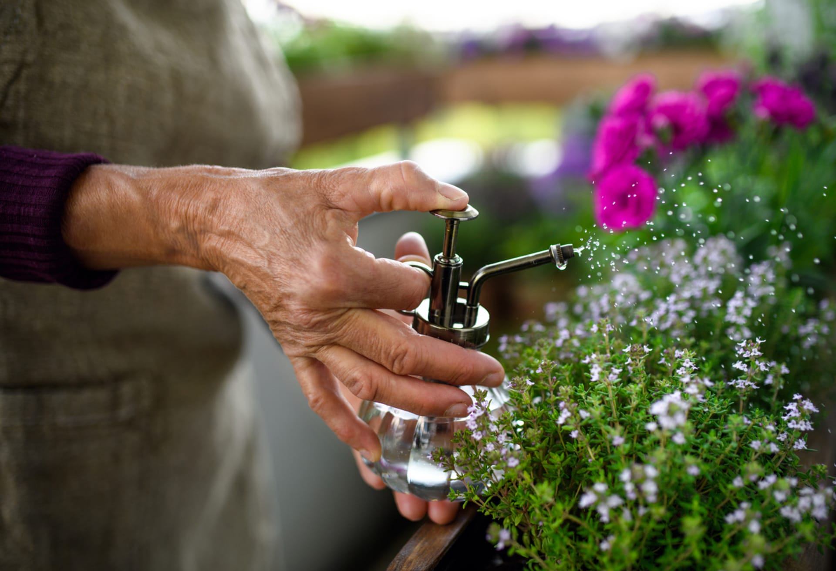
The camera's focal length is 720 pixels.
What size is the clear glass bottle at (x=452, y=329) along its longest edge?

It's about 140mm long.

Compute the depth of the clear glass bottle at (x=452, y=329) in camera coordinates.

The depth is 348mm.

